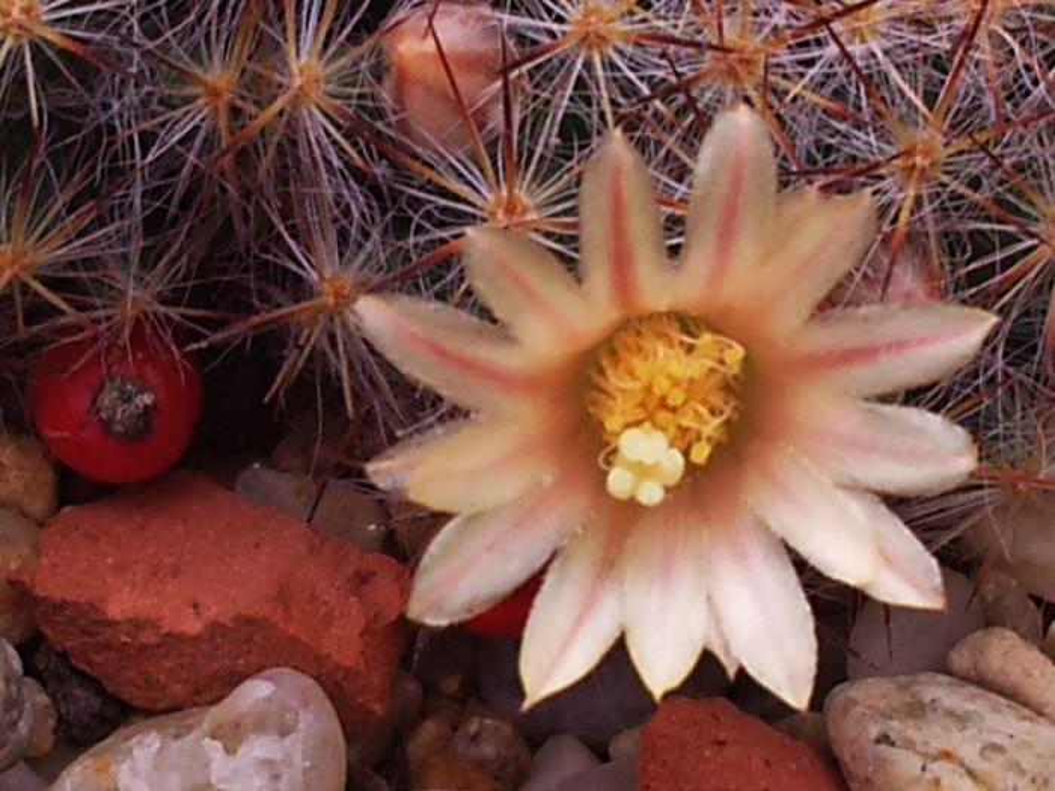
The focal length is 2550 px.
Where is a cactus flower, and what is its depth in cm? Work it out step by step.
Position in the image: (677, 424)
Endpoints: (415, 500), (989, 315)
Apparent size = √((989 − 415)² + (500 − 315)²) = 603 px
True size ≈ 1.7 cm
Depth = focal length × true size / apparent size = 2550 × 1.7 / 603 = 7.2 cm
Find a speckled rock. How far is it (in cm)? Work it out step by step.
Position in the image: (214, 598)
Endpoints: (27, 565), (401, 635)
Apparent size = √((401 − 27)² + (635 − 565)²) = 380 px
True size ≈ 1.3 cm
Depth = focal length × true size / apparent size = 2550 × 1.3 / 380 = 8.7 cm
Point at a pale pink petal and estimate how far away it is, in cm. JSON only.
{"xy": [888, 345], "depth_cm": 7.0}
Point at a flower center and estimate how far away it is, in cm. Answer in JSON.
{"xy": [662, 401], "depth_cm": 7.4}
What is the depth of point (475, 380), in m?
0.07
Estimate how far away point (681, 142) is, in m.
0.08
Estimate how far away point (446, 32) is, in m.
0.08
